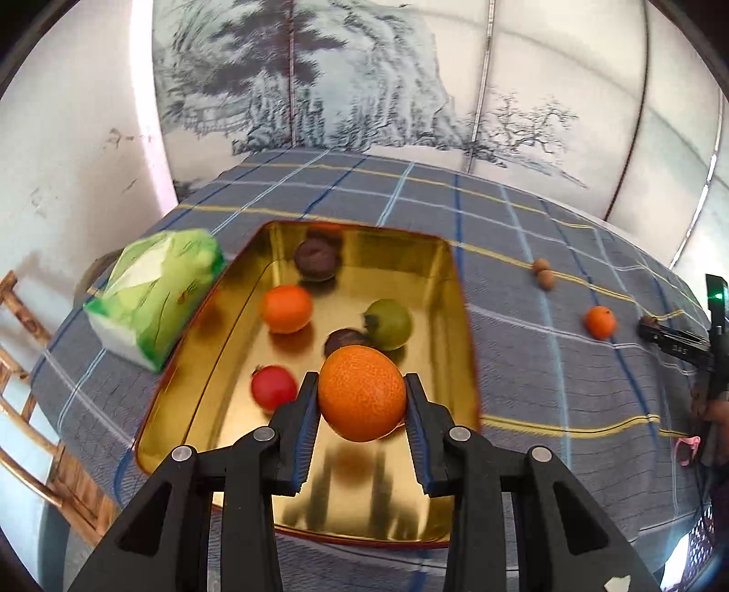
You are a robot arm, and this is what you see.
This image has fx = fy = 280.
Question: Would you be wrong to say the green tissue pack @ [163, 276] is in neither the centre nor the right of the picture?
Answer: no

Question: If you cropped rows off the bottom of the photo one at a time, which of the orange @ [363, 399] or the green tissue pack @ [163, 276] would disappear first?
Answer: the orange

Question: If the picture were reflected across its vertical centre line, is the orange @ [363, 399] then to the left or right of the green tissue pack @ [163, 276]?
Answer: left

